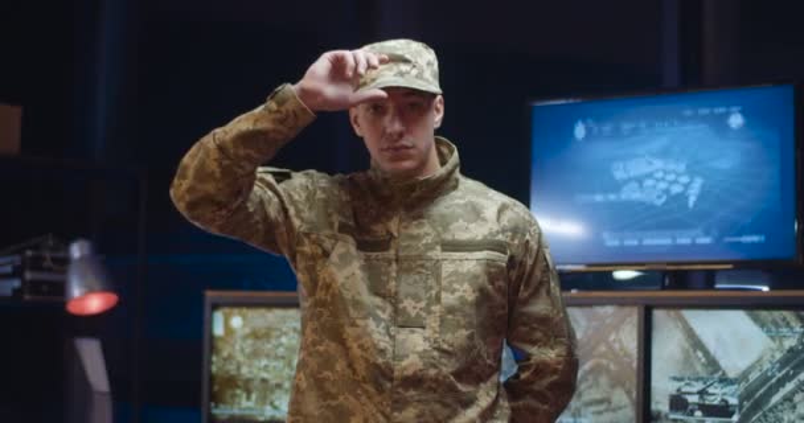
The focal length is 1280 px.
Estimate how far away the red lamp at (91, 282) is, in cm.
412.5
